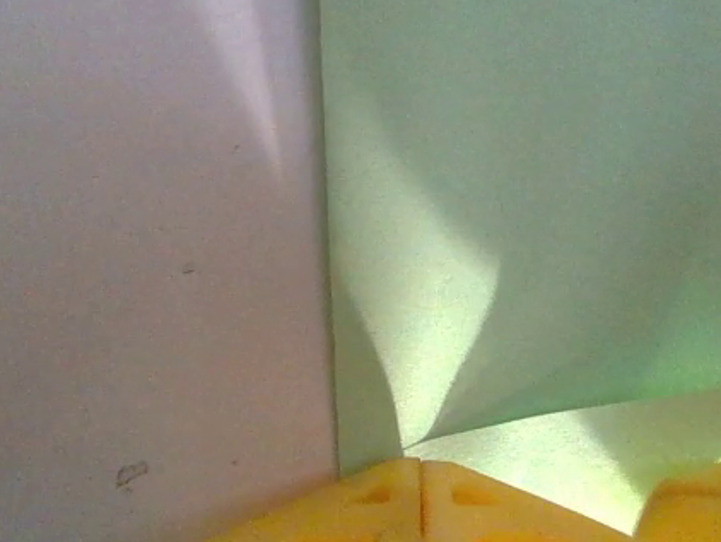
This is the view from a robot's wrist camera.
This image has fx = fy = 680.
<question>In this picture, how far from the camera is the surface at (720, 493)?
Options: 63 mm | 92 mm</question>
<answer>92 mm</answer>
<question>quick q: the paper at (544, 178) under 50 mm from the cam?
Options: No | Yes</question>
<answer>No</answer>
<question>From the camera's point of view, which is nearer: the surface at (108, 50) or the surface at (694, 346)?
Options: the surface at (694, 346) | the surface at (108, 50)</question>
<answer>the surface at (108, 50)</answer>
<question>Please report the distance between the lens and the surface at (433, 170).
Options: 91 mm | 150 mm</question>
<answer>91 mm</answer>
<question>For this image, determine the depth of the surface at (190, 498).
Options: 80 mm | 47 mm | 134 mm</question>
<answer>80 mm</answer>
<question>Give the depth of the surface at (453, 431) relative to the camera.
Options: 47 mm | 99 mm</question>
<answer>99 mm</answer>
